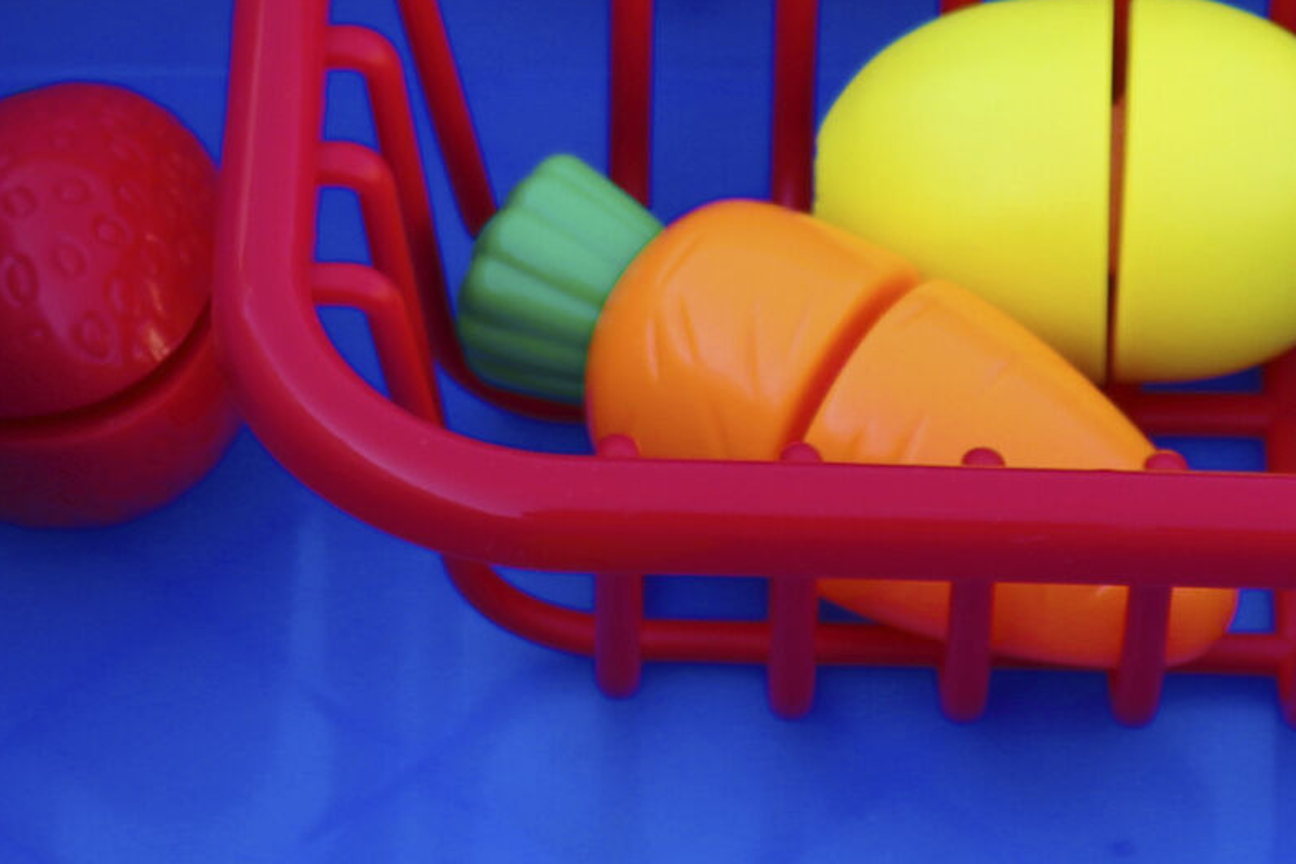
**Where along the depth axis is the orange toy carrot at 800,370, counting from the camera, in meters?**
0.562 meters.

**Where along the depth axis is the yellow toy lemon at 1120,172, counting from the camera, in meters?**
0.582 meters.

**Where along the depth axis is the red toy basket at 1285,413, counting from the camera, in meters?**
0.619 meters.

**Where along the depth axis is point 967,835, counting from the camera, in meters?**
0.595 meters.

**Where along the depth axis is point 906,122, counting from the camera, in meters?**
0.586 meters.

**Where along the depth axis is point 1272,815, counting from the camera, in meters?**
0.599 meters.

